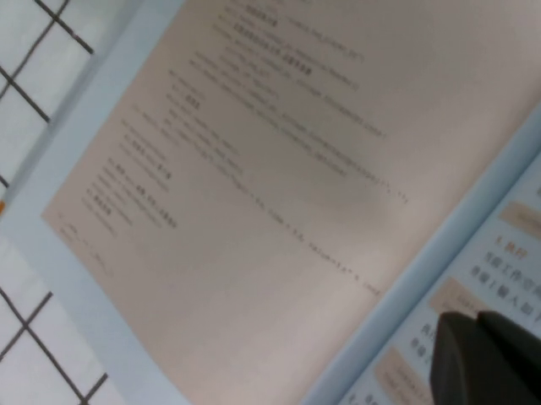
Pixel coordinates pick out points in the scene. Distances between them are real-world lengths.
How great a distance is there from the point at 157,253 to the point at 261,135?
64mm

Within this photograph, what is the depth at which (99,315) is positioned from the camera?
21.7 centimetres

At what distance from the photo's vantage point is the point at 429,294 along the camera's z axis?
176 millimetres

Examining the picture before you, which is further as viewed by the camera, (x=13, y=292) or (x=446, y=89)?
(x=13, y=292)

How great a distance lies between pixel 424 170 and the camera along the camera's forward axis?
0.179 m

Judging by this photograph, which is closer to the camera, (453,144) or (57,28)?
(453,144)

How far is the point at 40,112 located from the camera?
23.3 cm

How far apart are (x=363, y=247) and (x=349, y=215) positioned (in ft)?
0.041

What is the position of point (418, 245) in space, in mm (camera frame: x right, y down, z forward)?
(52, 11, 178)

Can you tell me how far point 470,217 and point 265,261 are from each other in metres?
0.075

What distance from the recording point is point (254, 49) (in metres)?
0.201

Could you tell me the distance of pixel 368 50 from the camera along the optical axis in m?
0.187

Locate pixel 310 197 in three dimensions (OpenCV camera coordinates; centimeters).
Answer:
(1.6, -0.6, 19.1)

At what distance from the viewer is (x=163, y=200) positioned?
0.690 feet

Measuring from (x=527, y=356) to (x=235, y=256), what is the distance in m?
0.121

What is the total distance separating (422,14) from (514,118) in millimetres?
49

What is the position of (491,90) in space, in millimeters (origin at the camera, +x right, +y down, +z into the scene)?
(75, -41, 174)

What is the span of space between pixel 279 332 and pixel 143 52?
12.8 cm

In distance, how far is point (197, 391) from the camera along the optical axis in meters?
0.201

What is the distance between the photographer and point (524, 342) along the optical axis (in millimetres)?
100
